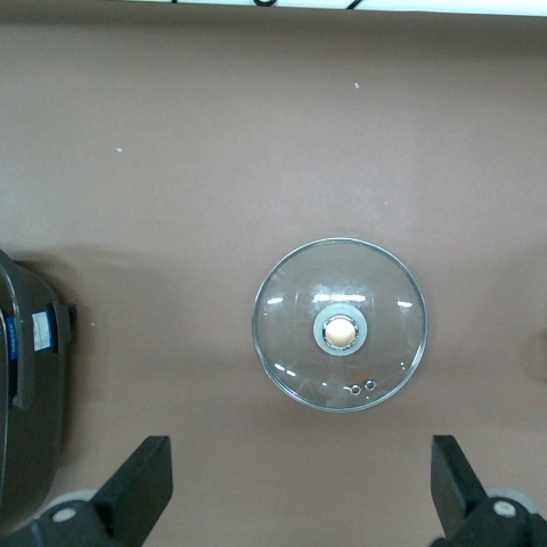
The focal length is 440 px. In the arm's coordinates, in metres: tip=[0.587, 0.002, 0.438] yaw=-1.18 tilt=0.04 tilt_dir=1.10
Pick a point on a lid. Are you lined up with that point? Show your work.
Lid: at (341, 321)
Going straight down, the gripper lands at: (331, 306)
Offset right in the picture ≈ 0.012 m
Offset up in the picture ≈ -0.017 m
Picture right, in the arm's axes = (cos(yaw), sin(yaw)) = (cos(-1.18), sin(-1.18)) = (0.381, -0.925)
Picture up, in the arm's axes = (-sin(yaw), cos(yaw)) = (0.925, 0.381)
Move = offset right * picture right + offset up * picture up = 0.012 * (0.381, -0.925) + (-0.017) * (0.925, 0.381) = (-0.011, -0.018) m
Target = tip + move = (0.587, 0.002) + (-0.011, -0.018) = (0.576, -0.016) m
Length of the move = sqrt((-0.011)^2 + (-0.018)^2) = 0.021 m
Lined up (within 0.02 m)? 0.021 >= 0.02, so no
